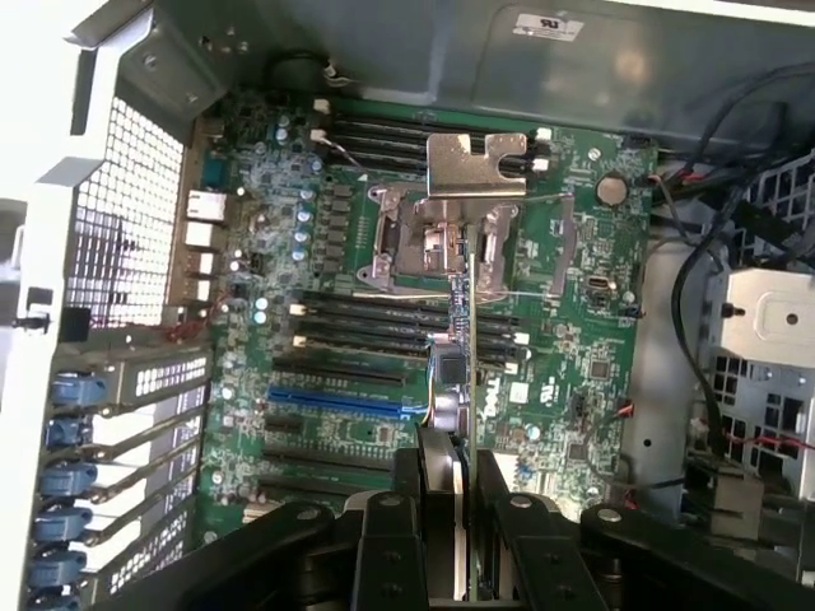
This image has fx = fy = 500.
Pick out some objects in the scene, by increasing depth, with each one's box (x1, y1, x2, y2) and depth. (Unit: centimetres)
- black cable: [675, 62, 815, 177], 29.0 cm
- black cable: [262, 48, 331, 89], 29.5 cm
- black cable: [585, 412, 685, 491], 33.5 cm
- black cable: [649, 214, 704, 234], 34.3 cm

